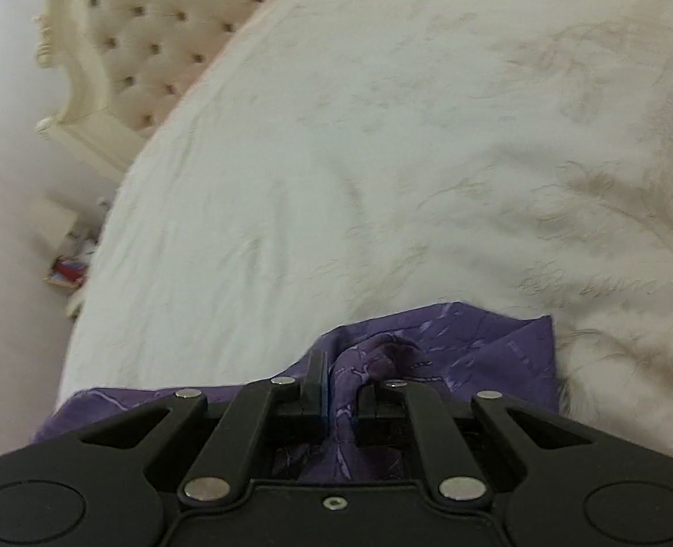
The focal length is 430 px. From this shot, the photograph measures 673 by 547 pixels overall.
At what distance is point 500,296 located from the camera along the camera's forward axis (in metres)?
0.289

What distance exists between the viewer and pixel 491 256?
309 millimetres

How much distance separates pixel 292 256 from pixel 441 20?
39.9 cm

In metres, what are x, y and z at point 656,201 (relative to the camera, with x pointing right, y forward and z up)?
(0.195, 0.209, 0.044)

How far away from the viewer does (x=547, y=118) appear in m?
0.312

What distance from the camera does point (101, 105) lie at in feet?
4.714

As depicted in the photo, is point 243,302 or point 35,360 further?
point 35,360

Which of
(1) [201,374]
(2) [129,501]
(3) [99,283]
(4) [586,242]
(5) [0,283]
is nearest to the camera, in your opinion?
(2) [129,501]

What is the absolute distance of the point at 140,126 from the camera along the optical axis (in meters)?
1.522

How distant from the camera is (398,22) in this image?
626 mm

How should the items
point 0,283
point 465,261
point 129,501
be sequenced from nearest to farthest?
point 129,501, point 465,261, point 0,283

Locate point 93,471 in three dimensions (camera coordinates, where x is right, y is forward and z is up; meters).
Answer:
(-0.040, 0.058, -0.033)

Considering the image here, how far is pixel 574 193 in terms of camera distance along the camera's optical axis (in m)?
0.270

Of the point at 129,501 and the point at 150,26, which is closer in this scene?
the point at 129,501

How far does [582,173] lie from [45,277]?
2108 mm

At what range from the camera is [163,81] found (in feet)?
4.674

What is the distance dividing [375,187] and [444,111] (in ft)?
0.371

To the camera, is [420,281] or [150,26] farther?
[150,26]

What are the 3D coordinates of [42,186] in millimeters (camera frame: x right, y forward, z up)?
(-1374, 1661, 411)

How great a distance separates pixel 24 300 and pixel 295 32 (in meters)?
1.607

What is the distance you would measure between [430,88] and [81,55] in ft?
4.927

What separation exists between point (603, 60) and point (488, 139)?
130mm

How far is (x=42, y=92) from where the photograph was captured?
4.506ft
